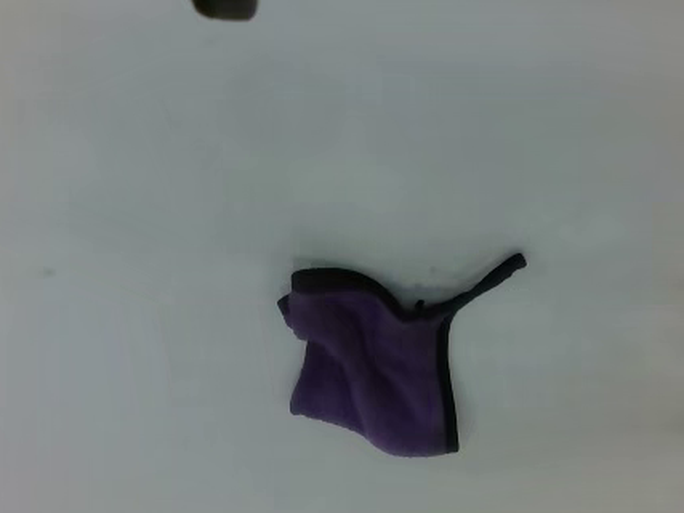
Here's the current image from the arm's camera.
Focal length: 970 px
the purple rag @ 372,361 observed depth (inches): 22.6
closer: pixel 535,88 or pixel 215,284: pixel 535,88
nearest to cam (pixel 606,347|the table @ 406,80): table @ 406,80
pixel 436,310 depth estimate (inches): 21.8
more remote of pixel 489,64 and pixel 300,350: pixel 300,350
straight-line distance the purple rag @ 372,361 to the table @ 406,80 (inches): 6.8
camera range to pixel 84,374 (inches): 23.9
